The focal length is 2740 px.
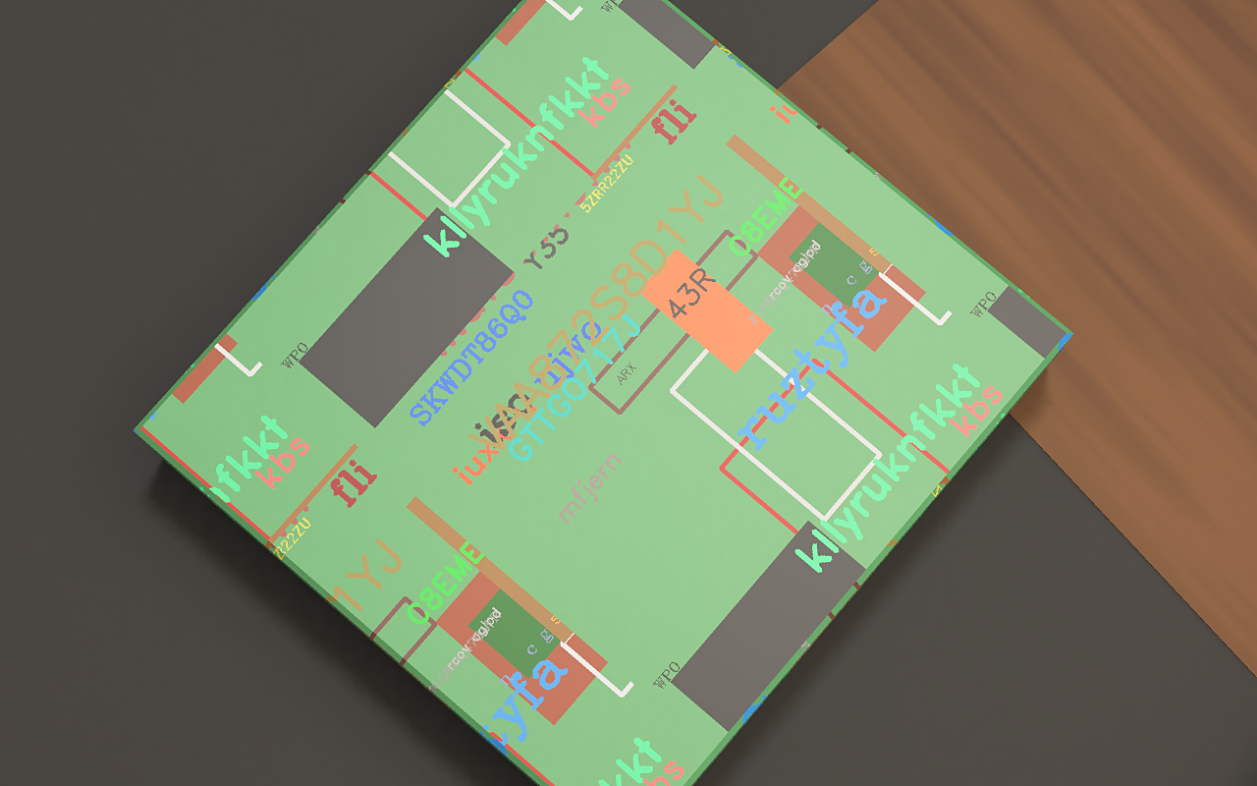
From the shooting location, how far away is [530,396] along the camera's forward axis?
1.197 ft

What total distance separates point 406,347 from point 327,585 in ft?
0.109

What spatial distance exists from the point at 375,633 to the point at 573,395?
4.1cm

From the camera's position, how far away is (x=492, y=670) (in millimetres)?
358

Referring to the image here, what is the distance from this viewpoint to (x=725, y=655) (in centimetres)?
35.8

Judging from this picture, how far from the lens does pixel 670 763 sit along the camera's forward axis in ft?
1.168

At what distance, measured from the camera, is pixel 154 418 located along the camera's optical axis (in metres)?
0.364

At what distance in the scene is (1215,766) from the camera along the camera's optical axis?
0.380 meters

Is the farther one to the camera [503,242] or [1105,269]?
[1105,269]

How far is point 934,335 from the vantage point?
14.42 inches

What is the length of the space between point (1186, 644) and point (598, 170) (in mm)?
106

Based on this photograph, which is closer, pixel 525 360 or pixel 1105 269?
pixel 525 360

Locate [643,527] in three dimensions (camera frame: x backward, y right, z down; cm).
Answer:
(-36.2, 0.2, 1.8)

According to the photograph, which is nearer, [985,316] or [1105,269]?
[985,316]

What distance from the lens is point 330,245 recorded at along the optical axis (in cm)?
36.8

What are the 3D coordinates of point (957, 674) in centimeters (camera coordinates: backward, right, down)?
(-38.3, 4.6, 3.9)

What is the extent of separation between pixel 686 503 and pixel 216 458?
0.205 ft

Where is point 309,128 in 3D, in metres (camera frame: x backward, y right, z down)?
(-0.397, -0.046, -0.038)

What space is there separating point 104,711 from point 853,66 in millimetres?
141

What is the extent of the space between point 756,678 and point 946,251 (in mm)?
63

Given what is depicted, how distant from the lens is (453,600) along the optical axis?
1.180ft
